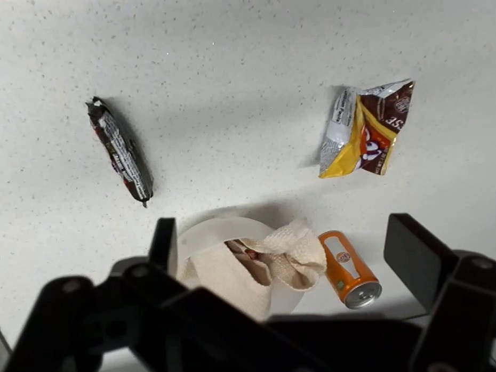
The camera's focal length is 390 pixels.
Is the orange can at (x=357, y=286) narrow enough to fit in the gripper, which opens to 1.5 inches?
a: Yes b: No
b
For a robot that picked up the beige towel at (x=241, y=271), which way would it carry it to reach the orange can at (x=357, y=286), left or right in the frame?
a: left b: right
b
